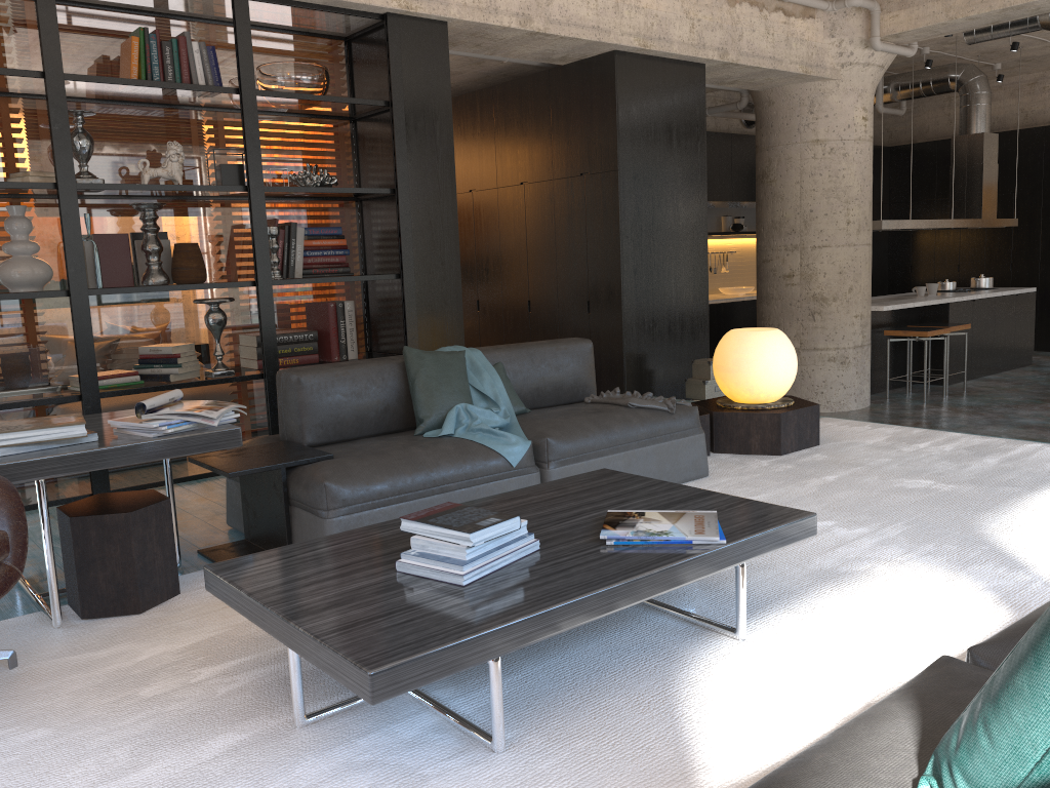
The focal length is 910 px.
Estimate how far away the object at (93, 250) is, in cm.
481.3
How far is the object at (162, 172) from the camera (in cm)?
501.8
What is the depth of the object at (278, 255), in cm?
521.8
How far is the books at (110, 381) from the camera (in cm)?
481.0
